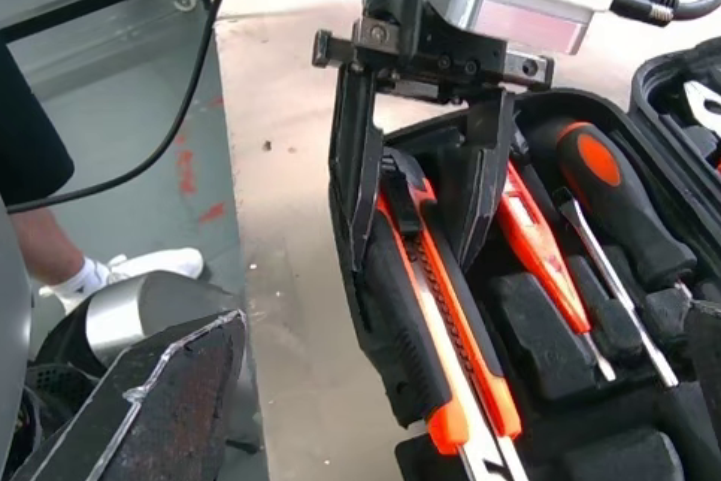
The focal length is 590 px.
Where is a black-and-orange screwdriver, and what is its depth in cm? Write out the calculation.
Position in the image: (597, 169)
Edges: (602, 228), (649, 196)
Span in pixels = √((649 - 602)² + (228 - 196)²) = 57 px
Real span ≈ 2.2 cm
Distance = focal length · real span / span in pixels = 590 · 2.2 / 57 = 22.8 cm
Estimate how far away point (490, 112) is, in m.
0.213
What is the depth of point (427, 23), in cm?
17.8
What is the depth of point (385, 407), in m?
0.218
